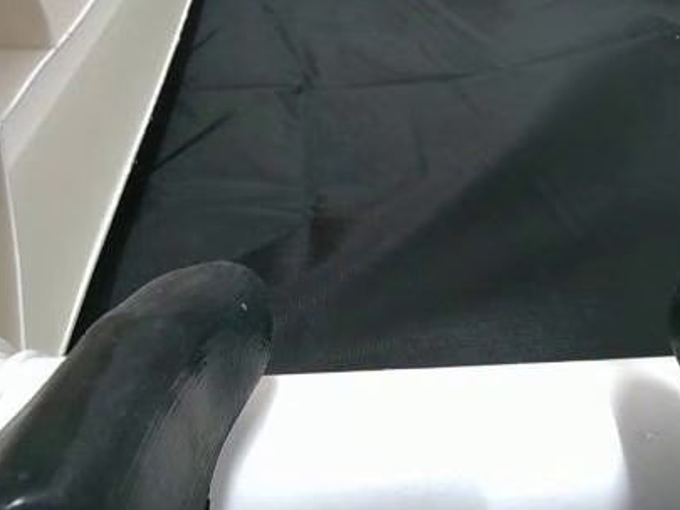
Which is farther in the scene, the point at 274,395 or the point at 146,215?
the point at 146,215

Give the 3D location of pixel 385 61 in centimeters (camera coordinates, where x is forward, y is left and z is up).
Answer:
(33.6, -2.3, 9.7)

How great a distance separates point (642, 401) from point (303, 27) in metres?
0.311

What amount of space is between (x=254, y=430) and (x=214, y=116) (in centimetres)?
19.6

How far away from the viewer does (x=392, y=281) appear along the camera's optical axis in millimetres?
189

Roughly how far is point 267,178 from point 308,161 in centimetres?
1.8

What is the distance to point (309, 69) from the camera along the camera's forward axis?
32.6 cm

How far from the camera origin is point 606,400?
0.360 feet

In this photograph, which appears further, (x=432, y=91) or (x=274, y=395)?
(x=432, y=91)

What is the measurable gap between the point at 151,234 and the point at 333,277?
0.058 metres

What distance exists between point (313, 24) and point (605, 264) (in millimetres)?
244

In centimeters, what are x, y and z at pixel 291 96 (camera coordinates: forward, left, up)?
(29.8, 2.1, 6.9)

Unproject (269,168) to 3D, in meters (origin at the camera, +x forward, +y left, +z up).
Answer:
(0.244, 0.024, 0.031)

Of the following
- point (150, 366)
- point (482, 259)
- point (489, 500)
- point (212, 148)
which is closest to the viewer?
point (150, 366)

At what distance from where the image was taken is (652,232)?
208 mm

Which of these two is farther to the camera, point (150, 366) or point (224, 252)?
point (224, 252)

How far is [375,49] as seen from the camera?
1.150 ft

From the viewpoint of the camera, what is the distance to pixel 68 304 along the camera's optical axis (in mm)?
164

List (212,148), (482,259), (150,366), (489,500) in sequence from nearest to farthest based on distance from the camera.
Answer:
(150,366) → (489,500) → (482,259) → (212,148)

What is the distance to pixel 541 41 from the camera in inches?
14.10

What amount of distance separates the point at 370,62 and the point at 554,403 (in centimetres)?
25.8

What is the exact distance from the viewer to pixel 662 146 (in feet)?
0.858

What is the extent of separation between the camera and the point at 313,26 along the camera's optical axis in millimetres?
375
